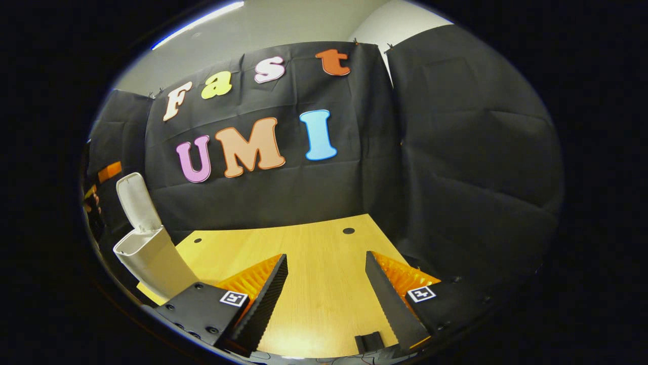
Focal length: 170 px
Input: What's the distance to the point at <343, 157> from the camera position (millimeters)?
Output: Approximately 841 mm
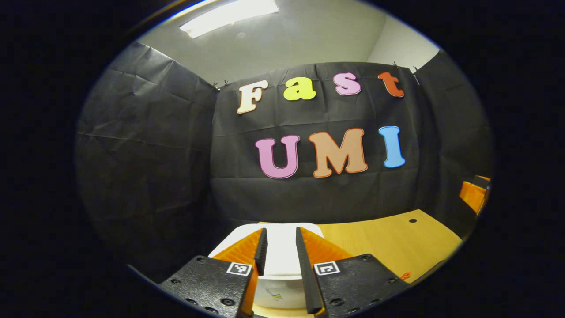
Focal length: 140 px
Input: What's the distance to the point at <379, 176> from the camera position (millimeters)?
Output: Approximately 693 mm
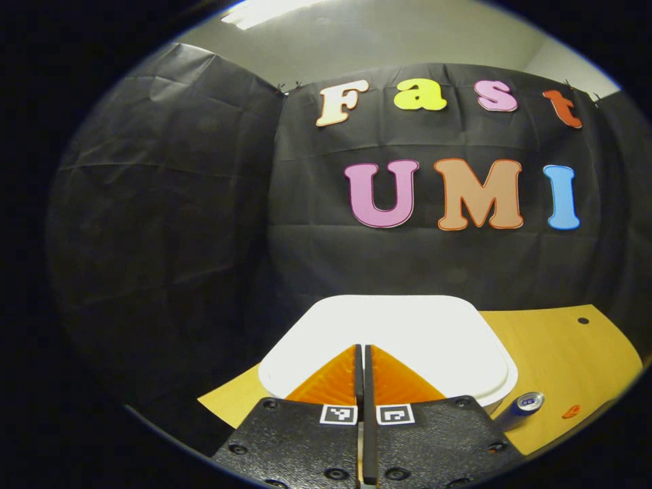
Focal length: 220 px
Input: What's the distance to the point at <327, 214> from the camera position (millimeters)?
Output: Approximately 946 mm
